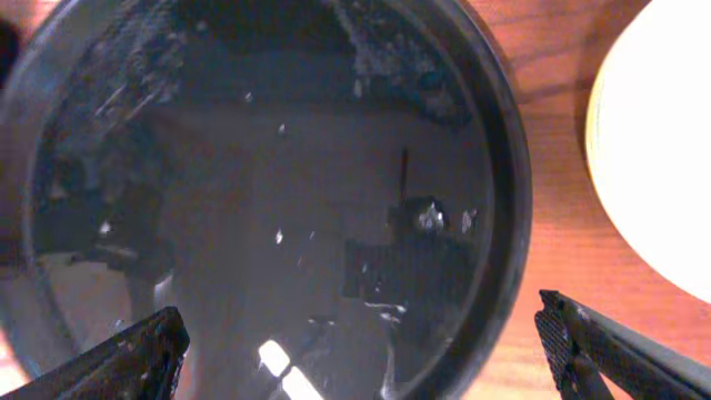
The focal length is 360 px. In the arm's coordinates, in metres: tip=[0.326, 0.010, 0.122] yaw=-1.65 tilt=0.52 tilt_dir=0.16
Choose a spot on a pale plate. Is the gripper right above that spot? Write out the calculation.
Pale plate: at (667, 145)
Where the gripper would land: (381, 272)
Offset right in the image ≈ 0.161 m
Offset up in the image ≈ 0.074 m
Image right, in the arm's axes = (cos(yaw), sin(yaw)) = (cos(-1.65), sin(-1.65)) = (-0.079, -0.997)
Image up, in the arm's axes = (-sin(yaw), cos(yaw)) = (0.997, -0.079)
Move = offset right · image right + offset up · image up = 0.161 · (-0.079, -0.997) + 0.074 · (0.997, -0.079) = (0.061, -0.166) m
Target = tip + move = (0.326, 0.010) + (0.061, -0.166) = (0.387, -0.156) m
Distance to move = √(0.061² + (-0.166)²) = 0.177 m
Lined up (within 0.02 m)? 0.177 ≥ 0.02, so no
